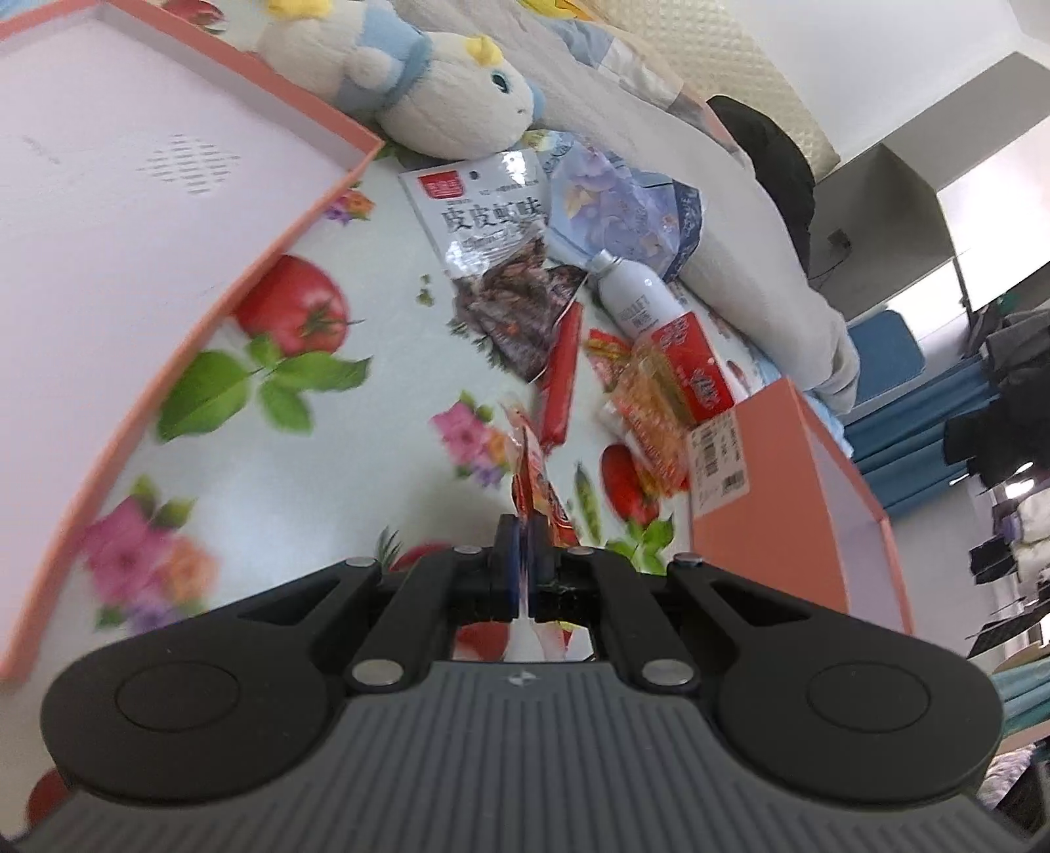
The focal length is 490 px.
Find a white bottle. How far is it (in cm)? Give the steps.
Pixel: (629, 295)
Opposite edges: (600, 253), (659, 327)
Apparent size = √((659 − 600)² + (327 − 253)²) = 95 px
Actual size ≈ 8.6 cm
Depth = focal length × actual size / apparent size = 490 × 8.6 / 95 = 44.4 cm
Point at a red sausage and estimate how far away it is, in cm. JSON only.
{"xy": [562, 374], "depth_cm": 32.6}
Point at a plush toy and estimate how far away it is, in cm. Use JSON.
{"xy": [453, 98], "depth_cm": 29.9}
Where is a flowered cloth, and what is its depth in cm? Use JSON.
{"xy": [342, 459], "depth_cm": 20.6}
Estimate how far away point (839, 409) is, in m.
1.035
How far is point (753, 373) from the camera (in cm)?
68.7
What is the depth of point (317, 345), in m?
0.224
